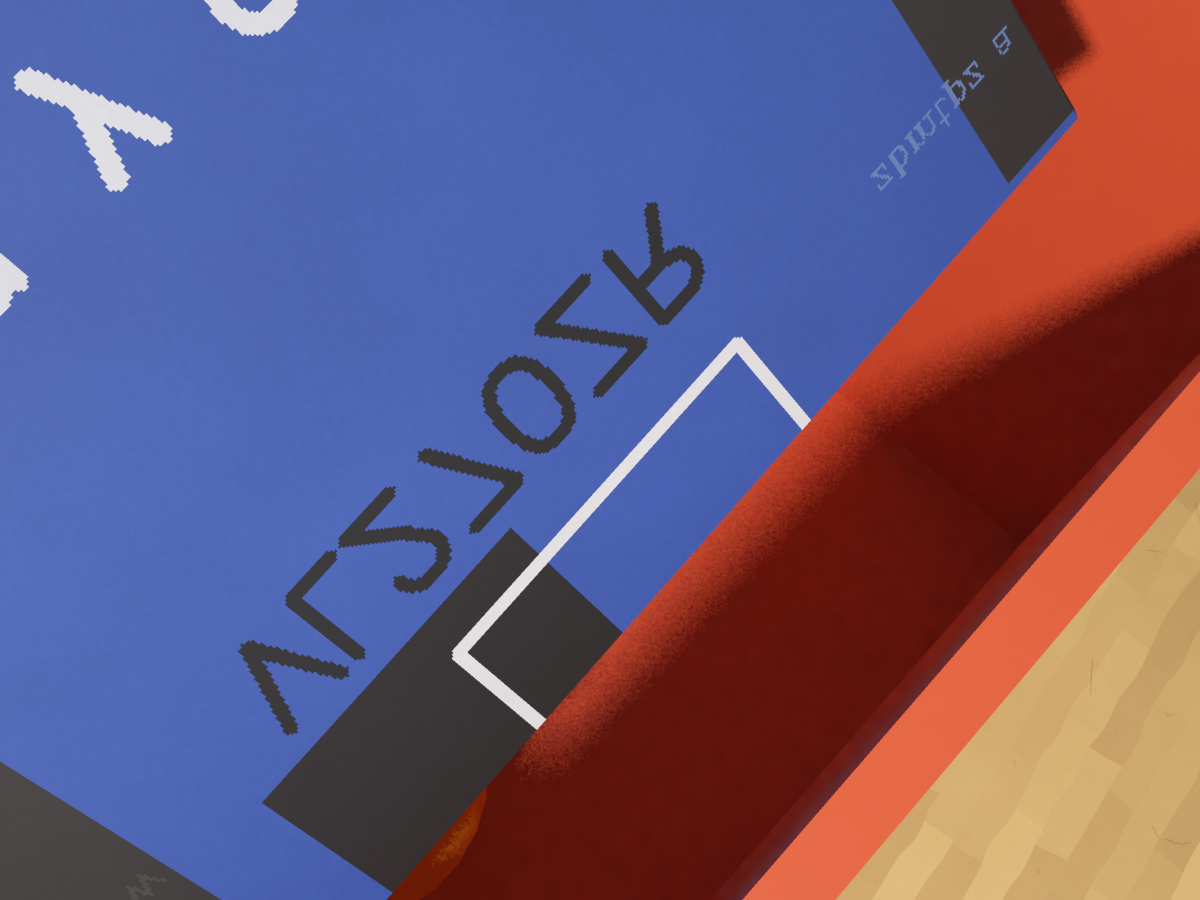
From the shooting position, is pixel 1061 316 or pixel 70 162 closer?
pixel 70 162

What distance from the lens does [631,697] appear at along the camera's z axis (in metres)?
0.41

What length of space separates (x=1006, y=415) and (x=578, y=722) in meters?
0.14

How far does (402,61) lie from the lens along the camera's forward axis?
16.9cm

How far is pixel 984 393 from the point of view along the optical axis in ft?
1.25

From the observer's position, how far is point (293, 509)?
17.9 cm

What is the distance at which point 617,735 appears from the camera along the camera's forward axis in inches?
16.06

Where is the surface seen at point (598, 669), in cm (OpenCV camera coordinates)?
(0.0, 6.0, 41.4)

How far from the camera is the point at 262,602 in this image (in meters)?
0.18

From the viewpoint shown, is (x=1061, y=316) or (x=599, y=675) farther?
(x=599, y=675)

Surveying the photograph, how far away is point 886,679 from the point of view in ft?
1.36

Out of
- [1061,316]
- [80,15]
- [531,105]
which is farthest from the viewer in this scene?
[1061,316]

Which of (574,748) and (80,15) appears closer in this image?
(80,15)

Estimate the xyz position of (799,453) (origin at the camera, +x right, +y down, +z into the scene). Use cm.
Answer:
(5.8, 0.1, 43.6)

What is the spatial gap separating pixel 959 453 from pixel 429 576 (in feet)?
0.84

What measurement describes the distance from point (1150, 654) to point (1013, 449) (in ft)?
0.26

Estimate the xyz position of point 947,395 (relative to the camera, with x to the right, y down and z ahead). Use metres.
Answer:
(0.091, -0.014, 0.395)

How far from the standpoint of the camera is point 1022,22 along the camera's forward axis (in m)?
0.21

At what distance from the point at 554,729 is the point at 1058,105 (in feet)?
0.80

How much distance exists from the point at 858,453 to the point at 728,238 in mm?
249

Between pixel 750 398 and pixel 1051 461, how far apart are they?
198 millimetres

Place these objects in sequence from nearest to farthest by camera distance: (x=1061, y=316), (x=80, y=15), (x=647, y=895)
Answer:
(x=80, y=15) < (x=1061, y=316) < (x=647, y=895)

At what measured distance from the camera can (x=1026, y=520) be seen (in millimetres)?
415
